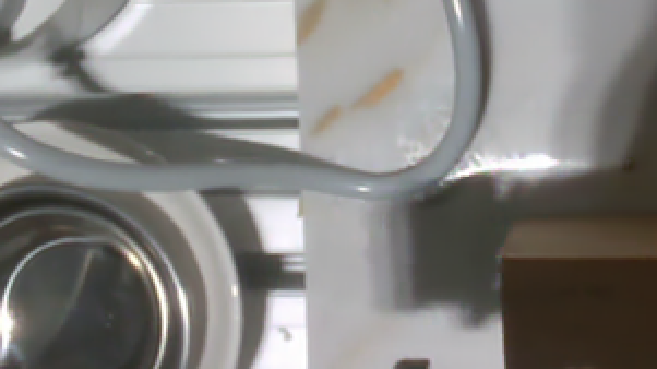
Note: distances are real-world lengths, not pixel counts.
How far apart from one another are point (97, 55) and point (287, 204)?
2.64 inches

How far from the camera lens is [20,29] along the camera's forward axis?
10.10 inches

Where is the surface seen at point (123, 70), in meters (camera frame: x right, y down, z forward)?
(-0.056, -0.032, 0.283)

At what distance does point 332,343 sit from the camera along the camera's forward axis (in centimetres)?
27.5

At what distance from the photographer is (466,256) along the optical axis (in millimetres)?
264

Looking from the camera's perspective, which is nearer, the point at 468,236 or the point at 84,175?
the point at 84,175

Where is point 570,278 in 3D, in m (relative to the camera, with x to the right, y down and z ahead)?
(0.050, 0.020, 0.201)

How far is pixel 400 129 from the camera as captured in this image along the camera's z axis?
0.866 feet

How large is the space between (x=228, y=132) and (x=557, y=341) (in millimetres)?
116

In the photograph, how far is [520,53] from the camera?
0.835ft

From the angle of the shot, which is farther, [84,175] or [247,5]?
[247,5]

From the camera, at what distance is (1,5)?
0.817 feet

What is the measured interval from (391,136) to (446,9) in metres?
0.043

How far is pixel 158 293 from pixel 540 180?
10.5 cm

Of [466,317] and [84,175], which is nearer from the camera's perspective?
[84,175]

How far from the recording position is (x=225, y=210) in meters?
0.280

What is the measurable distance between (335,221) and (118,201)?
5.6 cm

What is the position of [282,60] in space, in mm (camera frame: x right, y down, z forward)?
(-12, -34, 272)

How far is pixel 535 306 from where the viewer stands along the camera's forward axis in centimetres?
20.4

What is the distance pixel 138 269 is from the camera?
0.274 meters

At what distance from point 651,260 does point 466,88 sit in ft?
0.220
